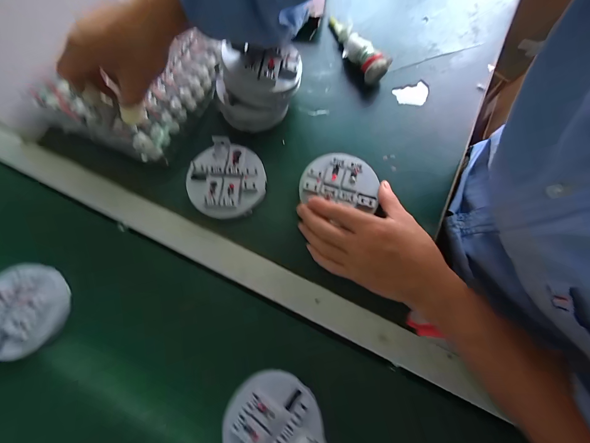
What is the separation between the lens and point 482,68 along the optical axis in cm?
39.0

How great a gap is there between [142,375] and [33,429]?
0.156 meters

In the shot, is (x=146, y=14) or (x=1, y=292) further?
(x=1, y=292)

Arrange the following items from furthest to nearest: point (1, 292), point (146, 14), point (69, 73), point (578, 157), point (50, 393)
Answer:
point (50, 393)
point (1, 292)
point (69, 73)
point (146, 14)
point (578, 157)

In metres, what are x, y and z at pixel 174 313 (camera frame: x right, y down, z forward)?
(-0.278, 0.212, 0.571)

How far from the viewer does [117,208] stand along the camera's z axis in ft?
1.125

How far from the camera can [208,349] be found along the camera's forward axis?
529mm

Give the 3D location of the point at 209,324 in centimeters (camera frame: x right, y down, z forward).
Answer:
(-19.4, 23.5, 56.7)

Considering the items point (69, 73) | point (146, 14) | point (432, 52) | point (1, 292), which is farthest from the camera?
point (432, 52)

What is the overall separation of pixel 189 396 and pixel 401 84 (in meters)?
0.650

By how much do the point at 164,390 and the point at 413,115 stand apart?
0.645 m

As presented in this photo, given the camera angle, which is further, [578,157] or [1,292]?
[1,292]

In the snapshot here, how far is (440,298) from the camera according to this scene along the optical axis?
262mm

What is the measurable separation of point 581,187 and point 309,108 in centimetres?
30.9

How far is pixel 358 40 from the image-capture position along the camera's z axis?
0.379m

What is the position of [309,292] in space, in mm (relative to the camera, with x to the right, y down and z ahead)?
(18, 87, 304)

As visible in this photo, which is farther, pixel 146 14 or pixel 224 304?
pixel 224 304

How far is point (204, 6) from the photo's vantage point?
0.231 meters

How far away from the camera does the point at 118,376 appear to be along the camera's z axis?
482 millimetres

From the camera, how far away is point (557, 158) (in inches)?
6.87

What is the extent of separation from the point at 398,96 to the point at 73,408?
755 millimetres

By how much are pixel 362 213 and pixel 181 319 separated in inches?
19.65

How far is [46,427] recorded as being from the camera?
410 mm
